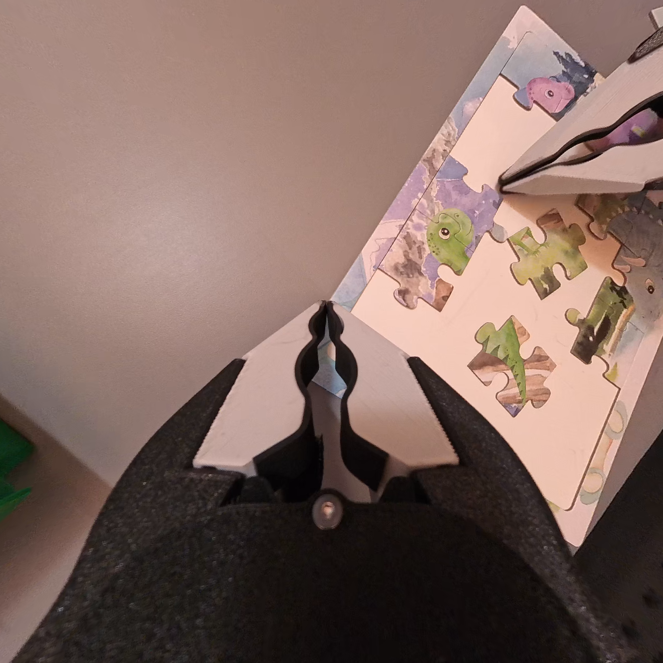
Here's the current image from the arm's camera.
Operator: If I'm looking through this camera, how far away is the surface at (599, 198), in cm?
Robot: I'd estimate 19.9 cm.
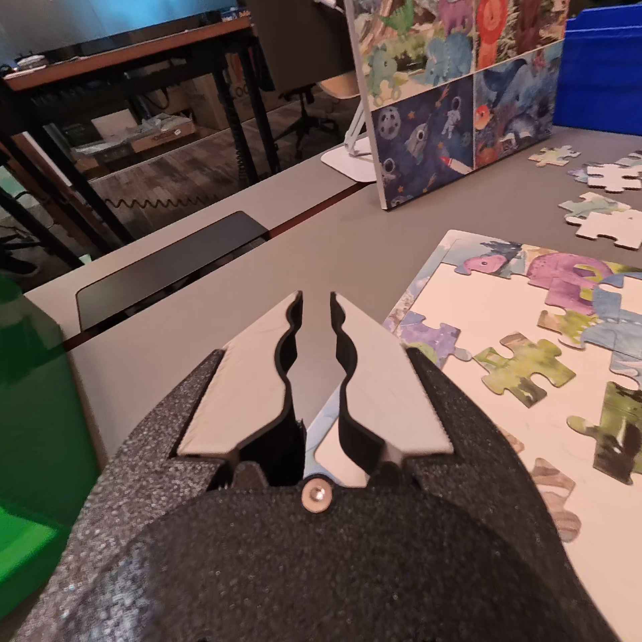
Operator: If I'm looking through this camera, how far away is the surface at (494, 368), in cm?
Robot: I'd estimate 20.2 cm.
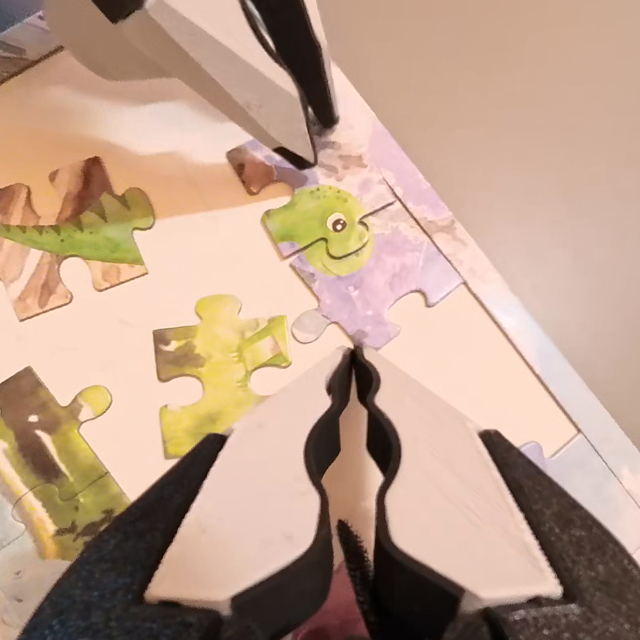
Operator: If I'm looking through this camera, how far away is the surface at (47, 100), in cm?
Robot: I'd estimate 18.4 cm.
